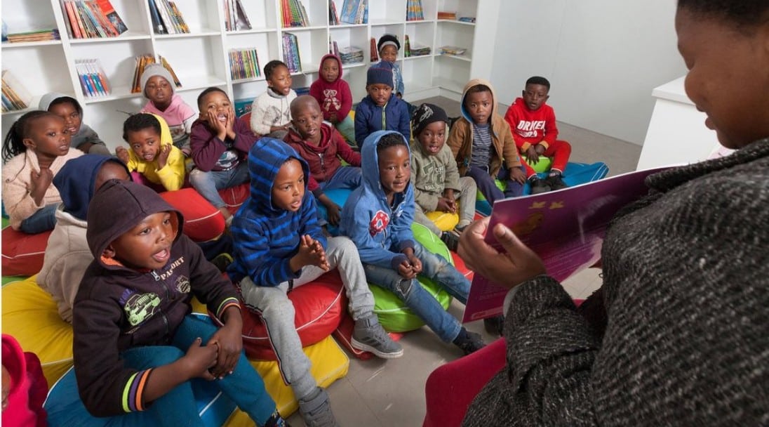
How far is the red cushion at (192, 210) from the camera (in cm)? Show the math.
Endpoints: (181, 189), (214, 239)
Actual size ≈ 33.3 cm
Size in the image = sqrt((214 - 181)^2 + (239 - 189)^2) = 60 px
Focal length ≈ 430 px
Distance from the camera = focal length * actual size / size in the image = 430 * 33.3 / 60 = 238.6 cm
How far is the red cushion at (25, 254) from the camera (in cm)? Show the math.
Endpoints: (0, 242), (47, 242)
Actual size ≈ 22.9 cm
Size in the image = 47 - 0 = 47 px
Distance from the camera = focal length * actual size / size in the image = 430 * 22.9 / 47 = 209.5 cm
